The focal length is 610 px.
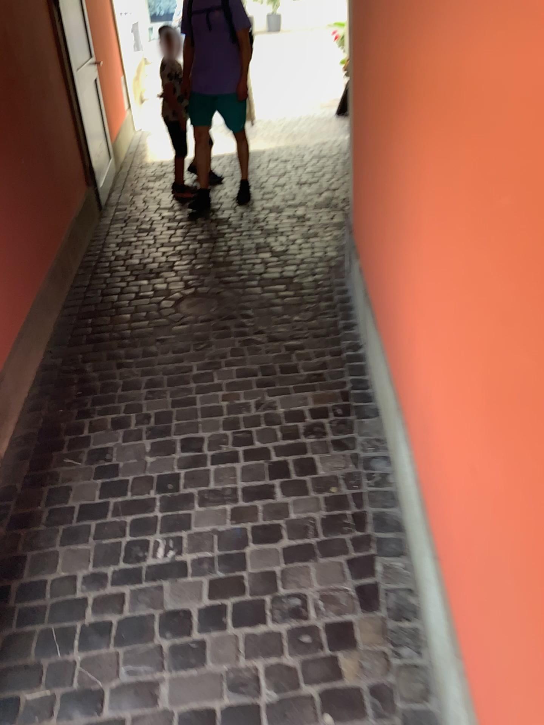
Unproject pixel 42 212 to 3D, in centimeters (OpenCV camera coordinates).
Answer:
(-121, -75, 320)

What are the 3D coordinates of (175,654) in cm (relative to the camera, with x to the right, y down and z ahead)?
(-24, 76, 154)

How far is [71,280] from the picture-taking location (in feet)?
11.8

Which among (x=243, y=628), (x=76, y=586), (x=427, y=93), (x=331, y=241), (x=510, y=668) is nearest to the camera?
(x=510, y=668)

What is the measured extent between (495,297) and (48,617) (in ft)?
4.75

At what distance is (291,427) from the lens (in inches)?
91.3

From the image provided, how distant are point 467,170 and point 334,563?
1.17 m

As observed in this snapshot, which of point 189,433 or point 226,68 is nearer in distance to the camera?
point 189,433

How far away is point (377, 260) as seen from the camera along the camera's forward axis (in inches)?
92.6

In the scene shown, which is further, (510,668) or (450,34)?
(450,34)

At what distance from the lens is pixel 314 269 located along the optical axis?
3648 millimetres

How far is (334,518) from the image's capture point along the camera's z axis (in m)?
1.91

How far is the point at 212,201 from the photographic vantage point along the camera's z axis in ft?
16.4

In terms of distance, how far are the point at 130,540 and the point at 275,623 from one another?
1.76ft

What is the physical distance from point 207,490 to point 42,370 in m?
1.15

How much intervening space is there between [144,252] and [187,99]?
145cm

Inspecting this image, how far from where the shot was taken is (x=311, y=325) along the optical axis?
9.86 feet

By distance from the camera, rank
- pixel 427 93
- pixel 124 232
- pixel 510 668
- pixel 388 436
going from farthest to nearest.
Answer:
pixel 124 232 > pixel 388 436 > pixel 427 93 > pixel 510 668

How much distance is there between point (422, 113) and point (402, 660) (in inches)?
52.0

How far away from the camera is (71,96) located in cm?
427

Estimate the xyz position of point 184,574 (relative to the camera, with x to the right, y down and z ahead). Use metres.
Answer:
(-0.25, 0.64, 1.75)

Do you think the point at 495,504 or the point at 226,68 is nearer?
the point at 495,504

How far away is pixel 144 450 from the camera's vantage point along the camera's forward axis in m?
2.25
